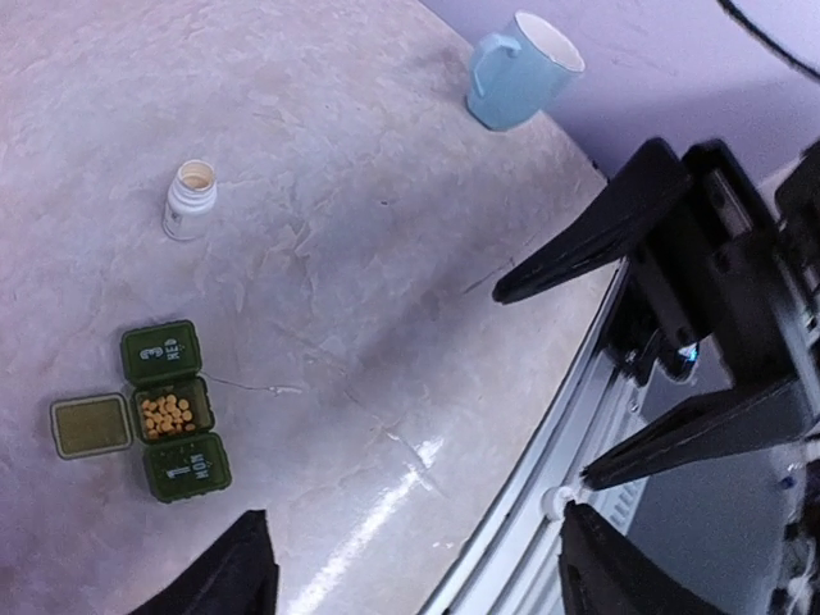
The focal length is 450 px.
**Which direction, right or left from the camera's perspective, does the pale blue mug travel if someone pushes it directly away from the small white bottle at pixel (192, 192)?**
right

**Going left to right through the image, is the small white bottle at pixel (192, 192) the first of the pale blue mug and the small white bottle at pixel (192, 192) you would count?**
yes

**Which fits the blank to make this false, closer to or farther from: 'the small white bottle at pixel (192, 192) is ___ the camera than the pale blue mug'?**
farther from

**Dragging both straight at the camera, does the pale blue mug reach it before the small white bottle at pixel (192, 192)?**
no

